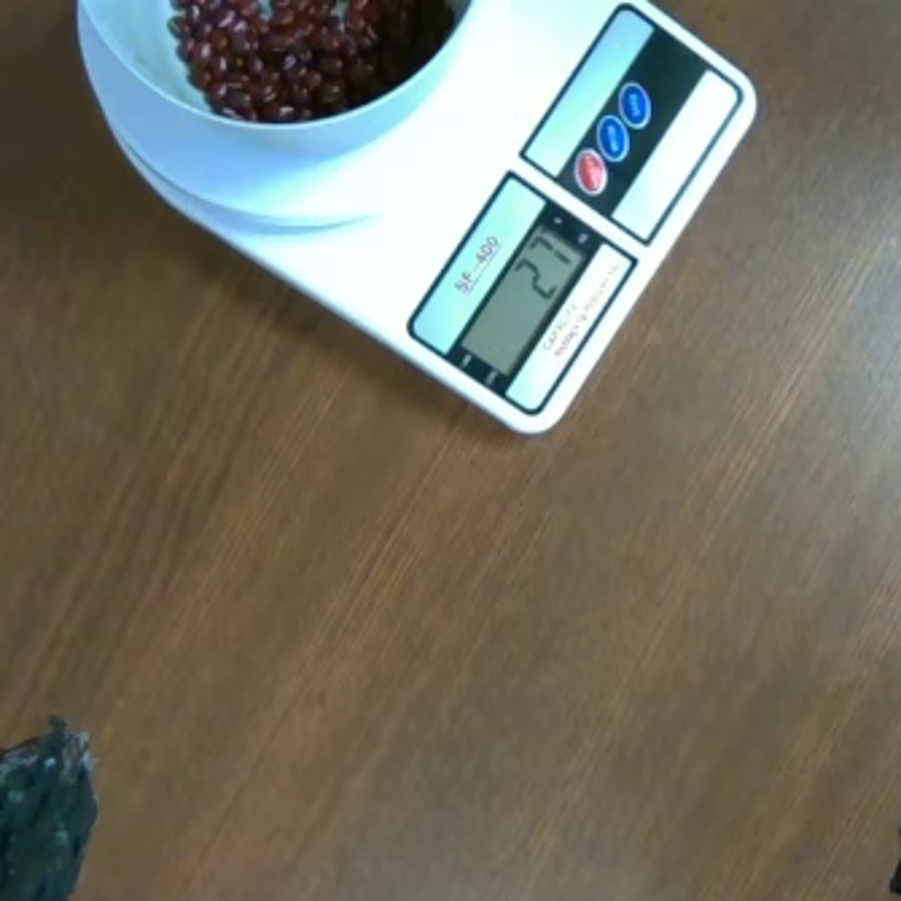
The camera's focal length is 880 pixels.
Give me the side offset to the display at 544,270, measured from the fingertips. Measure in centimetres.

For the fingers to line up with the display at 544,270, the hand should shift 1 cm right.

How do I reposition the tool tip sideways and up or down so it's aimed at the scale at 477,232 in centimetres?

The gripper is lined up with the scale at 477,232 once it moves 1 cm left and 2 cm up.

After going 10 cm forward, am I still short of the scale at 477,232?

Yes.

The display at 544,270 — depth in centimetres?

The z-distance from the camera to the display at 544,270 is 31 cm.

